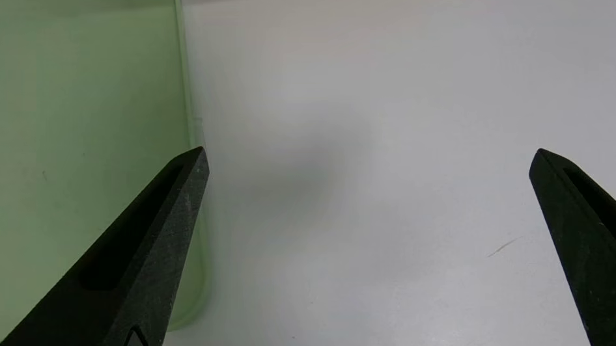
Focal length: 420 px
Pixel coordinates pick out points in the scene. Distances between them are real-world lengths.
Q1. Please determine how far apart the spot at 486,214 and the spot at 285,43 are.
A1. around 0.19 m

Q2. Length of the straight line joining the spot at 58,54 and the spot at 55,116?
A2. around 0.05 m

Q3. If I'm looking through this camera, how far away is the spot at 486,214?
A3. around 0.29 m

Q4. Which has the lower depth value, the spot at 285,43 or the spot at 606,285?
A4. the spot at 606,285

